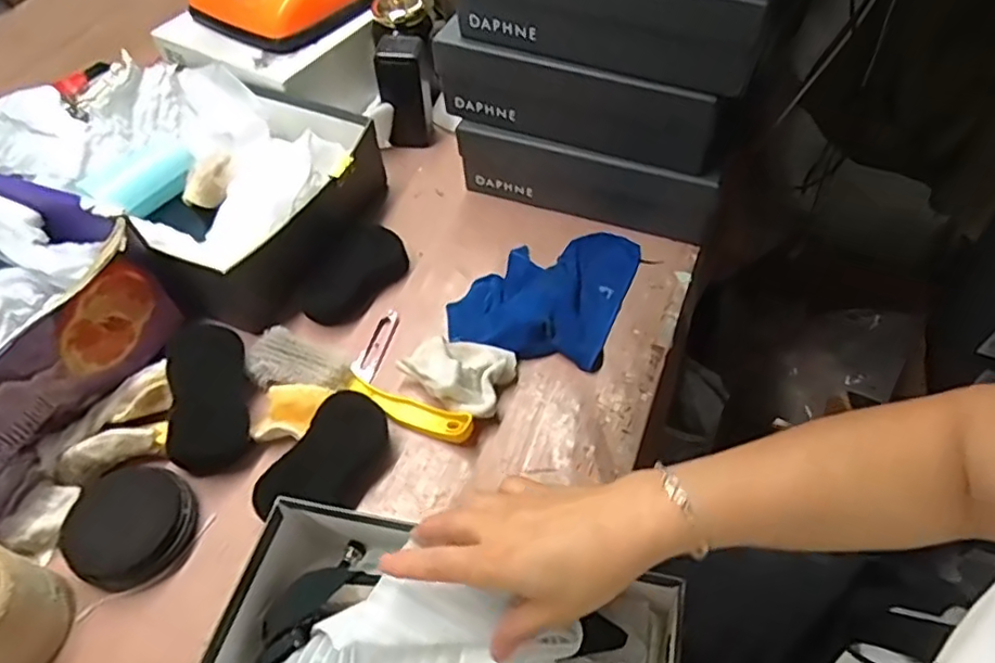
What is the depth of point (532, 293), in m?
0.686
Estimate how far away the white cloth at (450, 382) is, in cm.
62.5
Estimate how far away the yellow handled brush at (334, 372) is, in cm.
61.7
